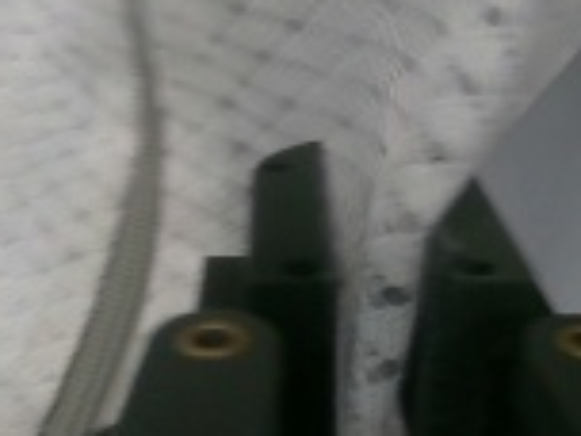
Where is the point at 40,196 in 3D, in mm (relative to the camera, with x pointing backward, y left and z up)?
(-135, 40, 3)

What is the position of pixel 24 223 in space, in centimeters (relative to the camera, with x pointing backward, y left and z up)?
(-13.1, 4.2, -0.1)

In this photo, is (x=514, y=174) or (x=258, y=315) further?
(x=514, y=174)

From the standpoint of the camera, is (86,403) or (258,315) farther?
(86,403)

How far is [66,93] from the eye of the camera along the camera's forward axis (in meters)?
0.15

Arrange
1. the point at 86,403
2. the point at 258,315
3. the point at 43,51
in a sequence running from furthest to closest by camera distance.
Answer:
the point at 43,51, the point at 86,403, the point at 258,315

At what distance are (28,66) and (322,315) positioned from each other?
0.09m

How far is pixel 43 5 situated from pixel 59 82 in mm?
20

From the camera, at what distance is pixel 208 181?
0.13 m

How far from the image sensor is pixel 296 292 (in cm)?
8.2

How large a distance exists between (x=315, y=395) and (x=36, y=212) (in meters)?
0.07

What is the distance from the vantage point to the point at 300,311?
8.2 cm

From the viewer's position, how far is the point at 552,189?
154 mm

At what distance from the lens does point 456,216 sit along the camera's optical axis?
92 mm

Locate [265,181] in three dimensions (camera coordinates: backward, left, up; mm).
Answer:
(-103, 3, 4)

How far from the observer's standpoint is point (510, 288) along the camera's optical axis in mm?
80

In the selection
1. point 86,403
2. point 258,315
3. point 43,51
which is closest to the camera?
point 258,315

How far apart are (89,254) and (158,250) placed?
1.1 cm

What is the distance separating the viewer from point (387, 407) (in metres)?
0.09

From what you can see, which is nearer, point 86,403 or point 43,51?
point 86,403

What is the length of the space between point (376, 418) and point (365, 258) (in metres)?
0.02

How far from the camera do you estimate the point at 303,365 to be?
8.3cm

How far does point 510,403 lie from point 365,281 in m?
0.02
